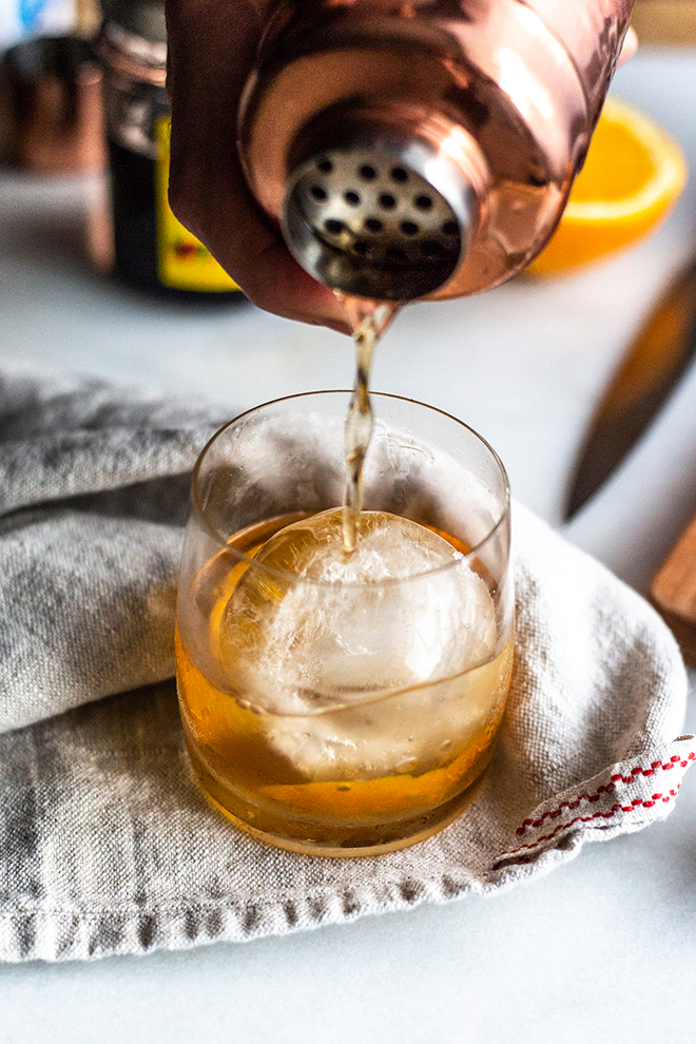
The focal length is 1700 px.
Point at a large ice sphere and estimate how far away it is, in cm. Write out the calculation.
Location: (353, 615)
Edge pixels: (220, 638), (488, 592)
Size in pixels = sqrt((488 - 220)^2 + (638 - 592)^2) = 272 px
Physical size: about 5.8 cm
Depth = focal length * physical size / size in pixels = 1700 * 5.8 / 272 = 36.2 cm
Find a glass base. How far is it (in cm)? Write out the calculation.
Location: (335, 831)
Edge pixels: (209, 799), (456, 818)
Size in pixels = sqrt((456 - 209)^2 + (818 - 799)^2) = 248 px
Physical size: about 5.5 cm
Depth = focal length * physical size / size in pixels = 1700 * 5.5 / 248 = 37.7 cm
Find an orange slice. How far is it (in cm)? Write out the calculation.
Location: (615, 190)
Edge pixels: (552, 274), (657, 127)
Size in pixels = sqrt((657 - 552)^2 + (274 - 127)^2) = 181 px
Physical size: about 6.4 cm
Depth = focal length * physical size / size in pixels = 1700 * 6.4 / 181 = 60.1 cm
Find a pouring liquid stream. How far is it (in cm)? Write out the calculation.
Location: (360, 403)
Edge pixels: (347, 553), (368, 300)
Size in pixels = sqrt((368 - 347)^2 + (553 - 300)^2) = 254 px
Physical size: about 5.4 cm
Depth = focal length * physical size / size in pixels = 1700 * 5.4 / 254 = 36.1 cm
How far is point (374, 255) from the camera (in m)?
0.327
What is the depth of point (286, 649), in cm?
36.6
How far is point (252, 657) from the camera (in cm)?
36.8
